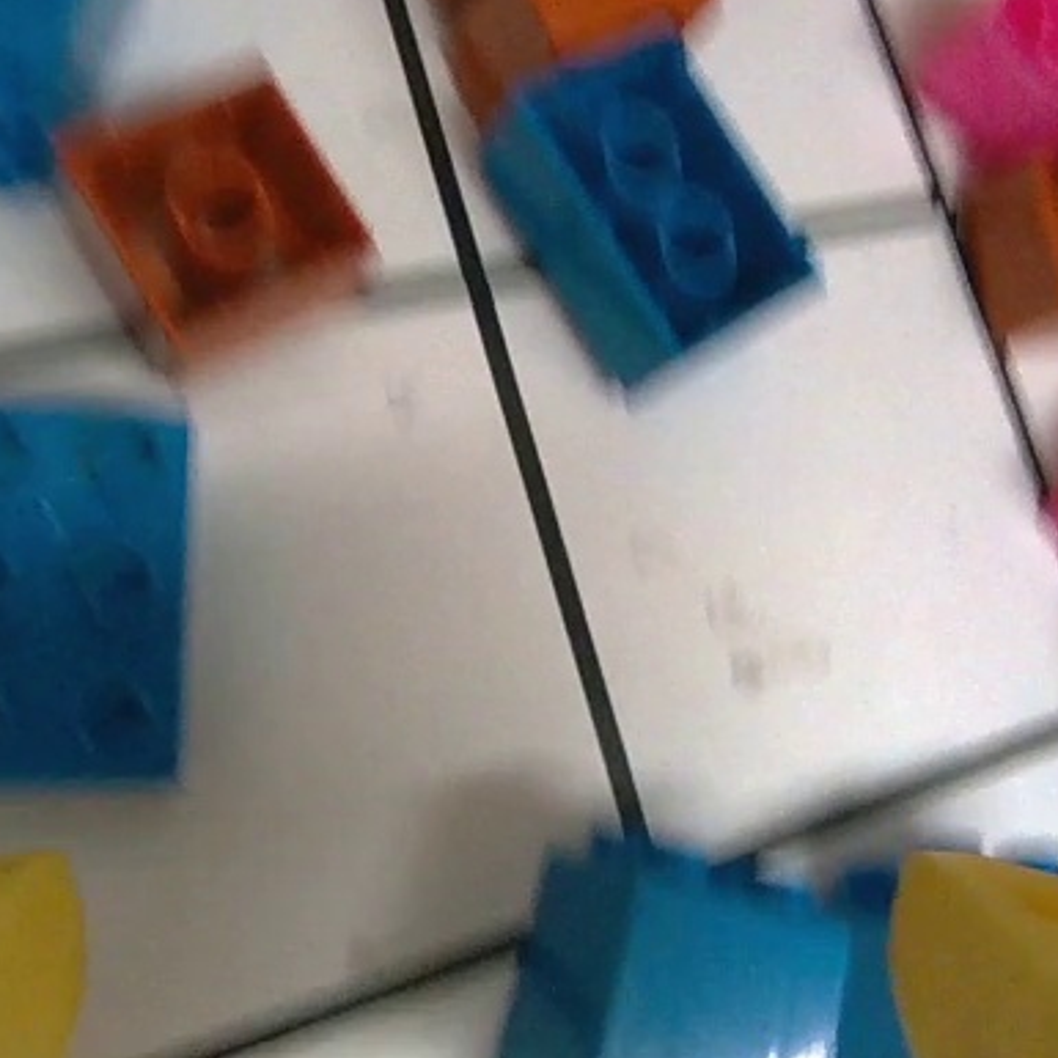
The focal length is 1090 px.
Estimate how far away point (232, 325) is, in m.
0.144
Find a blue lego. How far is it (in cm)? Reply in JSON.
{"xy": [622, 179], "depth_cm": 16.8}
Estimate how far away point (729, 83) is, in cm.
20.2
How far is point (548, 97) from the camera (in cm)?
16.4
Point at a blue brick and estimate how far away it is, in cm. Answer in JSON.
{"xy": [48, 682], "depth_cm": 13.0}
